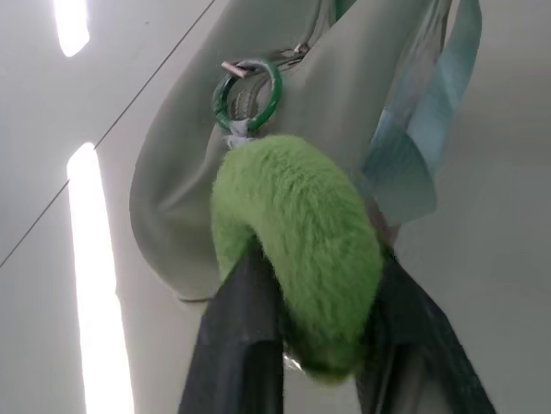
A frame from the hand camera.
Tell me how far into the scene the green plush keychain at x=298, y=249 sits, measured from the camera. Roughly is fine.
Answer: 6 cm, roughly.
Of the spot at pixel x=143, y=175 and the spot at pixel x=251, y=231, which lies nearer to the camera?
Answer: The nearer one is the spot at pixel x=251, y=231.
In this image, which is closer: the spot at pixel x=76, y=103 or the spot at pixel x=105, y=20?
Answer: The spot at pixel x=76, y=103 is closest.
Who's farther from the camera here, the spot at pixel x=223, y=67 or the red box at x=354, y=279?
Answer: I don't see a red box.
